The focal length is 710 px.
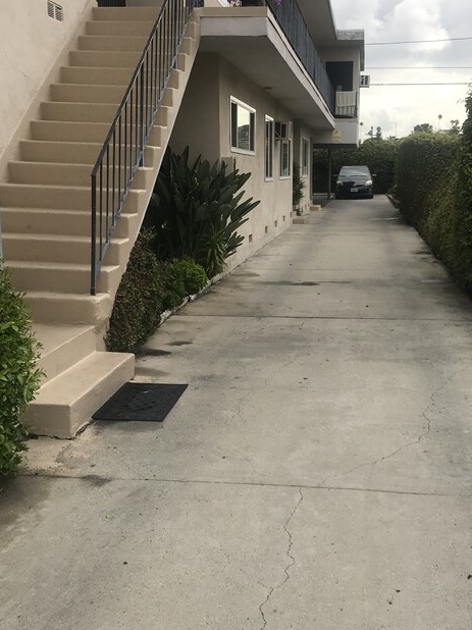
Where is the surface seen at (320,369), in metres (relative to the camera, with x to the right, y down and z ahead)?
(0.72, 0.46, 5.94)

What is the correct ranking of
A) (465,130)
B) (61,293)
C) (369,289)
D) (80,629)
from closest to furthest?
(80,629) < (61,293) < (465,130) < (369,289)

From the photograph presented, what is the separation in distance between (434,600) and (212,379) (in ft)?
10.3

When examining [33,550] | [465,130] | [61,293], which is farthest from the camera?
[465,130]

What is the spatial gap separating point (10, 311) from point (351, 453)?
2110 mm

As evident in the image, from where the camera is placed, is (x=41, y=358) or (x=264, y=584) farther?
(x=41, y=358)

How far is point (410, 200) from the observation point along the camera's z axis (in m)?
19.4

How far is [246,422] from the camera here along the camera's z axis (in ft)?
15.6

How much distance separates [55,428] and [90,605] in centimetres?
174

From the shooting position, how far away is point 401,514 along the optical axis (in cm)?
350

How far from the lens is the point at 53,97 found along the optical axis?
782 cm

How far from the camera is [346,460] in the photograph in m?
4.13

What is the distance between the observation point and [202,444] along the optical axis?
14.4ft

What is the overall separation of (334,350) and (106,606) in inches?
160

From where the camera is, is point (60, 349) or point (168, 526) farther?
point (60, 349)

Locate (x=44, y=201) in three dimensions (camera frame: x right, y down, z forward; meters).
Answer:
(-1.77, -1.05, 6.60)

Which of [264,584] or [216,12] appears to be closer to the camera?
[264,584]

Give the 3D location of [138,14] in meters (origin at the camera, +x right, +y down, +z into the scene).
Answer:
(-1.26, -3.87, 9.07)

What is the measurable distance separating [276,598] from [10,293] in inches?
81.5

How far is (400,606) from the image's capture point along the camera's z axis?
2.78 meters

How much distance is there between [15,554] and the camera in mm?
3208

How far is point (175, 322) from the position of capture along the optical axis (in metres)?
7.70

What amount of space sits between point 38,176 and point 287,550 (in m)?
4.88
